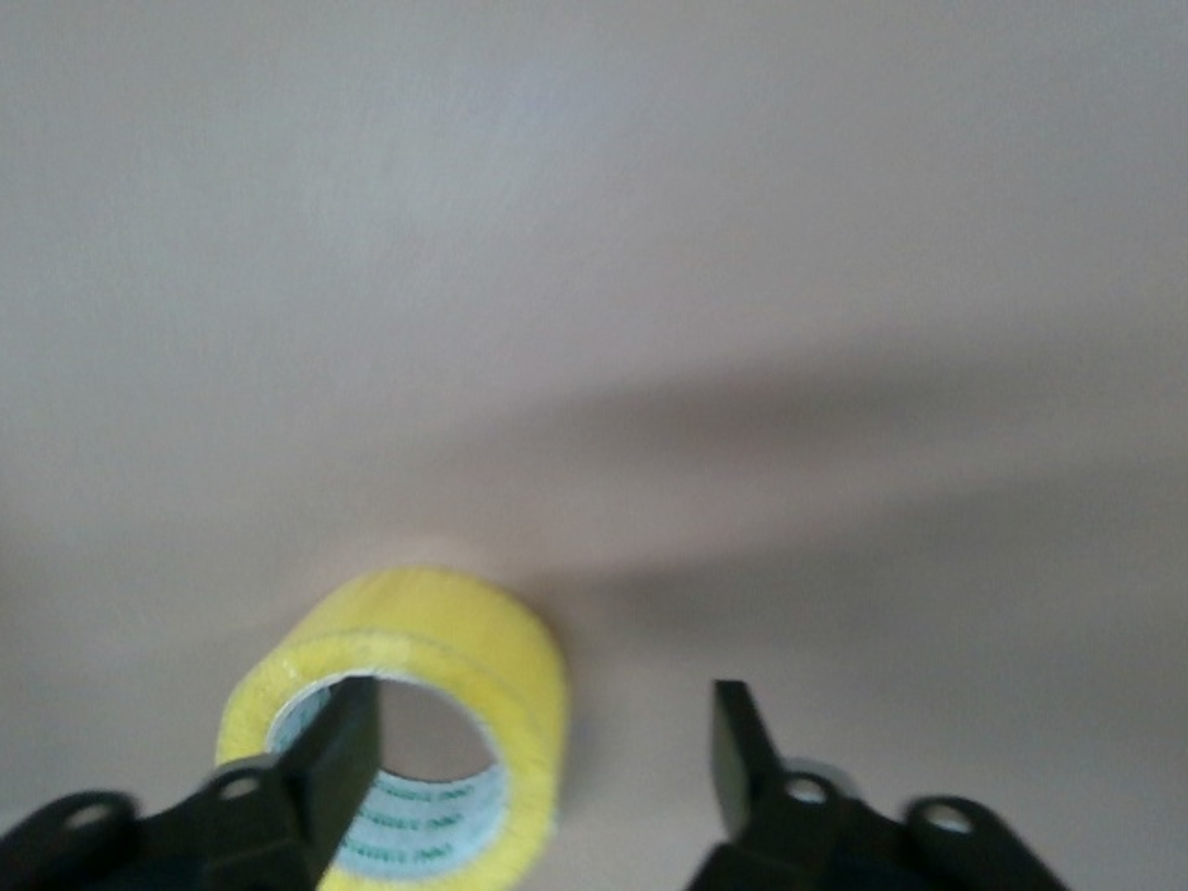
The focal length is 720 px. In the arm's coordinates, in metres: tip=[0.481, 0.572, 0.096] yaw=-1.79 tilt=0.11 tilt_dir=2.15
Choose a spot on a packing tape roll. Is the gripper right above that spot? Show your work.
Packing tape roll: pixel (439, 630)
Where the gripper would land: (588, 556)
Gap right in the picture ~ -0.039 m
Gap up in the picture ~ 0.000 m
Picture right, in the arm's axes = (cos(yaw), sin(yaw)) = (cos(-1.79), sin(-1.79)) = (-0.217, -0.976)
Picture up, in the arm's axes = (-sin(yaw), cos(yaw)) = (0.976, -0.217)
Move = gap right * picture right + gap up * picture up = -0.039 * (-0.217, -0.976) + 0.000 * (0.976, -0.217) = (0.008, 0.038) m
New position = tip + move = (0.481, 0.572) + (0.008, 0.038) = (0.489, 0.610) m
Distance to move = sqrt(0.008**2 + 0.038**2) = 0.039 m
Lined up (within 0.02 m)? 0.039 >= 0.02, so no
